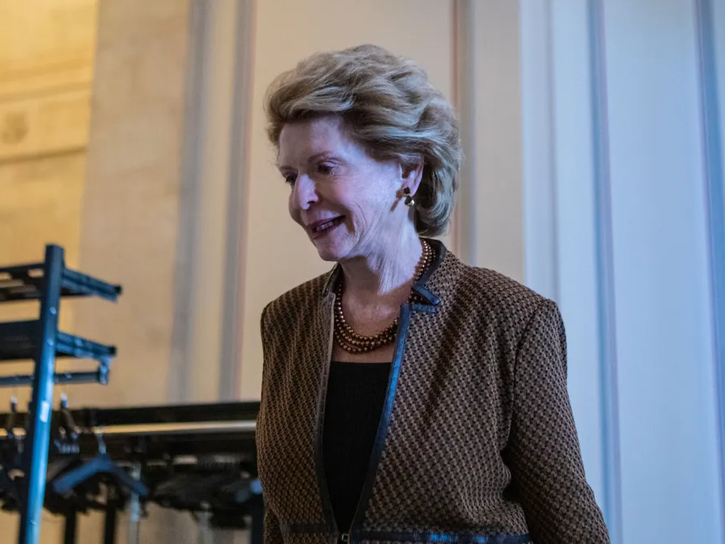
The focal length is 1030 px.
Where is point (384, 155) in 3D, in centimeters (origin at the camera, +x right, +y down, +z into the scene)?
(4, -20, 177)

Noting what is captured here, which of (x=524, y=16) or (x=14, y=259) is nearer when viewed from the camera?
(x=524, y=16)

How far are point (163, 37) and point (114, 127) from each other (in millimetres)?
358

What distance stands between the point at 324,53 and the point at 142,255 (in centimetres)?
180

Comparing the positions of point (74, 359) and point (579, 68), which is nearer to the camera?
point (579, 68)

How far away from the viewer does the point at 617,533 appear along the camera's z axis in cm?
255

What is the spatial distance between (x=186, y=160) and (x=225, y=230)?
0.32 m

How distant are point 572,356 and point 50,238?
271 centimetres

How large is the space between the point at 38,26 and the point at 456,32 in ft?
8.74

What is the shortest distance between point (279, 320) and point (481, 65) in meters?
1.25

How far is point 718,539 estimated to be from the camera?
257 cm

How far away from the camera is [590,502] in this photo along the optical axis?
64.2 inches

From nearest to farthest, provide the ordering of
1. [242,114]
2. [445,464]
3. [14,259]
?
[445,464], [242,114], [14,259]

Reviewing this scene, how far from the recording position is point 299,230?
3.10 m

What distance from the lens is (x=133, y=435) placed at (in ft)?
9.51

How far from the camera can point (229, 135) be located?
3.37 meters

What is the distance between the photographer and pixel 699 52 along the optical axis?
2.85 metres

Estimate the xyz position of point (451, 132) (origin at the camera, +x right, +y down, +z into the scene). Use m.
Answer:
(0.16, -0.25, 1.86)

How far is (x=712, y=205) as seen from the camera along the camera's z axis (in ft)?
9.00

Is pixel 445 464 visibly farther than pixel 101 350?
No

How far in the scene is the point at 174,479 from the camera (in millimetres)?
2858

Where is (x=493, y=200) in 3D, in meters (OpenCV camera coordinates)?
(0.35, -0.19, 2.76)

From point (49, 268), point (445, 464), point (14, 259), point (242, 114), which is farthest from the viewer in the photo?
point (14, 259)
